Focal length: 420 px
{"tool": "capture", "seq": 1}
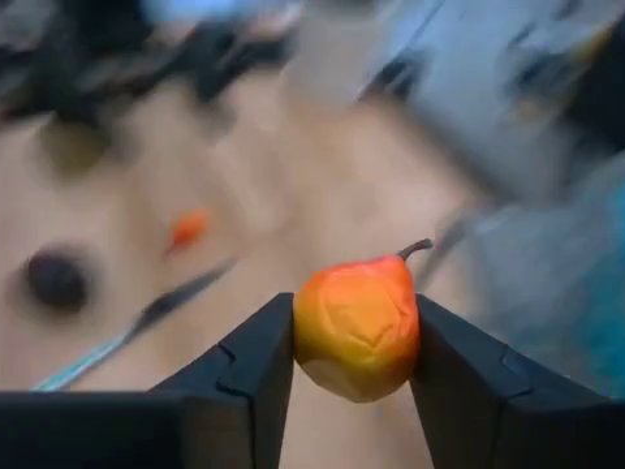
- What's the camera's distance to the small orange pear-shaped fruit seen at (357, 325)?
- 3.5 inches.
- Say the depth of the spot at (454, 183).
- 21.4 inches.
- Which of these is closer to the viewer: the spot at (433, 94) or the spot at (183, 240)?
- The spot at (183, 240).
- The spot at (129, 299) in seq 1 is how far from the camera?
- 14.7 inches.
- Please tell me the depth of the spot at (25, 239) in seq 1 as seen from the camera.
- 15.7 inches.
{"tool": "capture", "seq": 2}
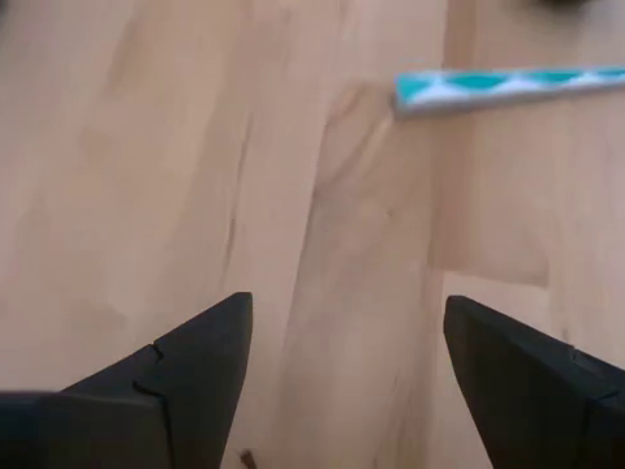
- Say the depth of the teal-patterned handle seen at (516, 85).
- 6.9 inches.
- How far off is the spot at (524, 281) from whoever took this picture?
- 6.1 inches.
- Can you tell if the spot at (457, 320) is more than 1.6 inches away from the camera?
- Yes.
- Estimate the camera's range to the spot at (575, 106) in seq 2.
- 7.3 inches.
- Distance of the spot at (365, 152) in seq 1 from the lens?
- 22.0 inches.
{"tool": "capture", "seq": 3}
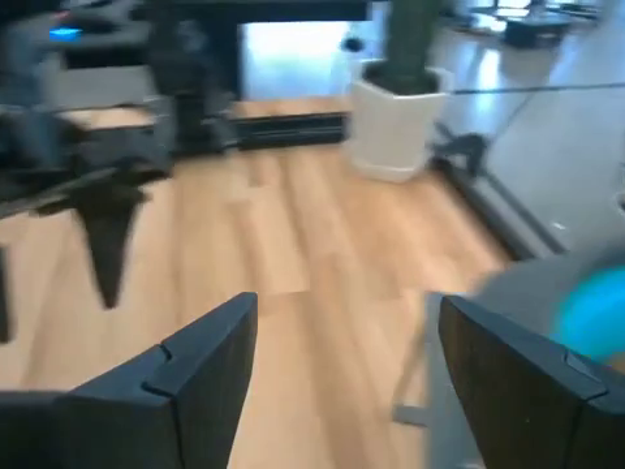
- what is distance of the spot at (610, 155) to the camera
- 93.7 inches.
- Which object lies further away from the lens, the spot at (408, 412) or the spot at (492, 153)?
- The spot at (492, 153).
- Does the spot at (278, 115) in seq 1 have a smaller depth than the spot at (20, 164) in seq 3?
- No.
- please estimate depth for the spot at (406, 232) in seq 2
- 6.2 inches.
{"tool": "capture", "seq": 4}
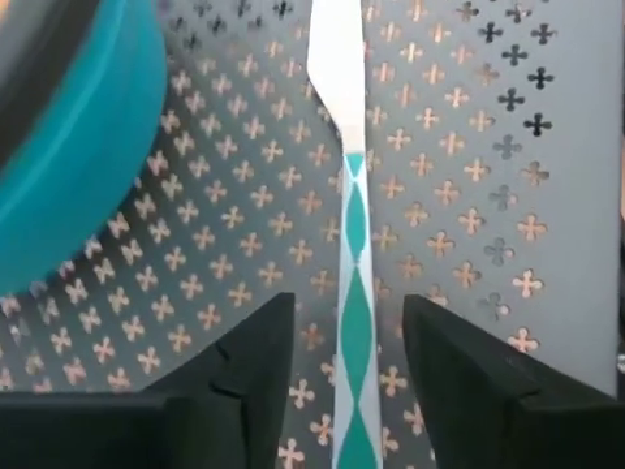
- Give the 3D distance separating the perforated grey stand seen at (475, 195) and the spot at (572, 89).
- 1.8 inches.
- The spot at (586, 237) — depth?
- 4.5 inches.
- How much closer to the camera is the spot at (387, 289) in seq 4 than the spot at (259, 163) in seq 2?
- 1.6 inches.
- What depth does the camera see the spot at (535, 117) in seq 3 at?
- 107.6 inches.
